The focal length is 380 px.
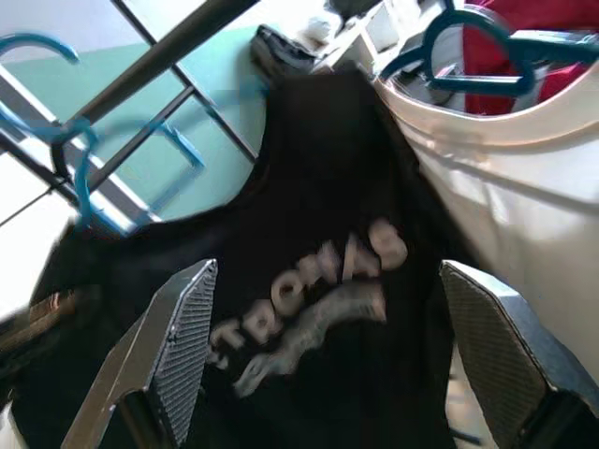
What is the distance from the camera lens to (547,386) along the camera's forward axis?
0.221 ft

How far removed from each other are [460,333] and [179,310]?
7.3 centimetres

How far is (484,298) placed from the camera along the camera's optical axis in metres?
0.089

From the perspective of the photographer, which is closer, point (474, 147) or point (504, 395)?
point (504, 395)

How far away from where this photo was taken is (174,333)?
8.0 centimetres

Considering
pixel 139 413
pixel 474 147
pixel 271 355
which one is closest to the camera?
pixel 139 413

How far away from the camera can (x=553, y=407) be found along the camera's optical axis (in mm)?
68

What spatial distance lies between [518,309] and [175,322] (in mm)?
74

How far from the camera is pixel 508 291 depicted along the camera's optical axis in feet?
0.287

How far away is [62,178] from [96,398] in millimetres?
495

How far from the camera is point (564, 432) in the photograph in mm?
68

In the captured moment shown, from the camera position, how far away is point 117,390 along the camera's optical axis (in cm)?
6.8

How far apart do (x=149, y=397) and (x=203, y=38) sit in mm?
243

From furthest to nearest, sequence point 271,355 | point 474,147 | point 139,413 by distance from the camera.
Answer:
point 271,355 > point 474,147 > point 139,413

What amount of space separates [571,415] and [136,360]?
79mm

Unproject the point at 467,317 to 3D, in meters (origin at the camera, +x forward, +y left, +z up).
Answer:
(0.098, -0.043, -0.025)

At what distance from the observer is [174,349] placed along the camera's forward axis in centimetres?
7.9

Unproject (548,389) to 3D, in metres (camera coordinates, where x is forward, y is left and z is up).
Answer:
(0.067, -0.044, -0.030)

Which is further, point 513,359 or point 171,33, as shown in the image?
point 171,33

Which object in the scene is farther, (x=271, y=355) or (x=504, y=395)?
(x=271, y=355)

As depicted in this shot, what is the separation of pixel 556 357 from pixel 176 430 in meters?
0.075

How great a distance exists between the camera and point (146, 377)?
0.068 meters

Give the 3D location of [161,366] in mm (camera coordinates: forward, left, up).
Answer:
(72, 26, -28)
